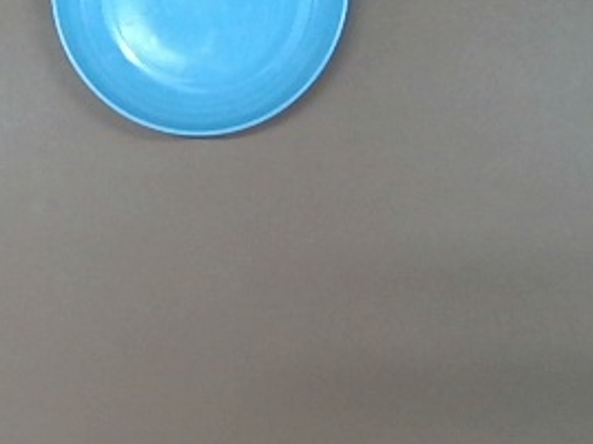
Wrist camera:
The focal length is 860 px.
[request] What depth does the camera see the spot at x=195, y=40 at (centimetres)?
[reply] 59.6
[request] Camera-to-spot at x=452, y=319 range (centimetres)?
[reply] 63.9
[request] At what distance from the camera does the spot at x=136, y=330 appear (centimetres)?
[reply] 61.1
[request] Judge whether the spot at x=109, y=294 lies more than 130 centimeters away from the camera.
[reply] no
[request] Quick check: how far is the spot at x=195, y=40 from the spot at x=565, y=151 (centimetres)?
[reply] 27.2
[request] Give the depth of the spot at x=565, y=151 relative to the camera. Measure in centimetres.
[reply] 64.1
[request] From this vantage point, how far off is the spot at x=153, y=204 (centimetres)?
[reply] 60.6
